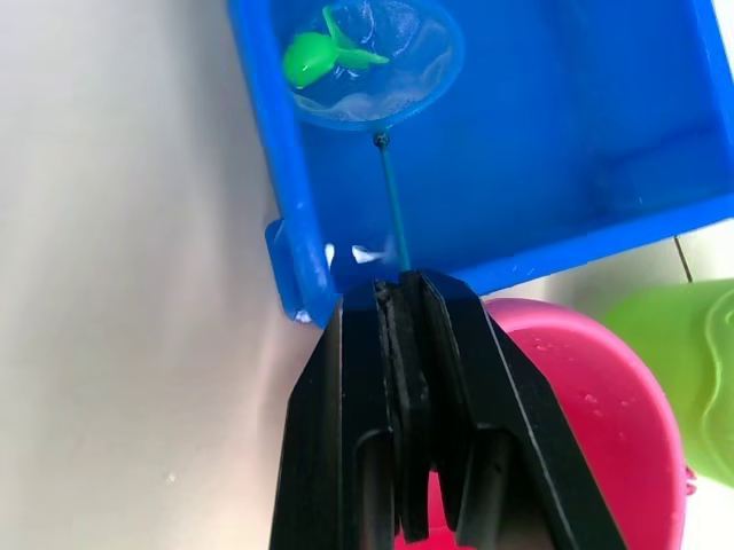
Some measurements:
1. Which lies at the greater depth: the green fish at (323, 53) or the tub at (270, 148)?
The green fish.
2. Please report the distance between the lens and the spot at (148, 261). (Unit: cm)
Roughly 18.8 cm.
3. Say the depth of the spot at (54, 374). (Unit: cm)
Roughly 17.7 cm.
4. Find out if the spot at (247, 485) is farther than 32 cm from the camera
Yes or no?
No.
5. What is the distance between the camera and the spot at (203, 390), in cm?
Roughly 19.3 cm.
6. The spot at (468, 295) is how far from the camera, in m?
Roughly 0.075 m.
